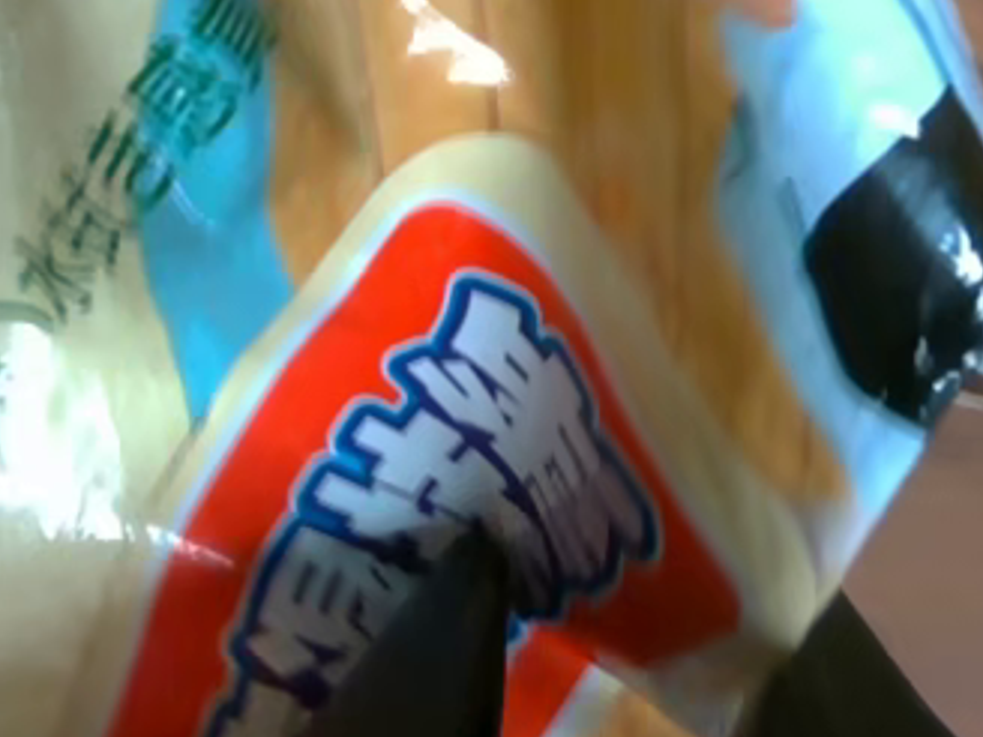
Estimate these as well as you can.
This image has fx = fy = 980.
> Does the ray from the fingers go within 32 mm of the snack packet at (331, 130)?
no
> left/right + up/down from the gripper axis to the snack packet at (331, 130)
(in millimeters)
The gripper should go 28 mm left and 37 mm up.
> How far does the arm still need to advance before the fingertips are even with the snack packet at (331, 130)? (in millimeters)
That'd be 27 mm.
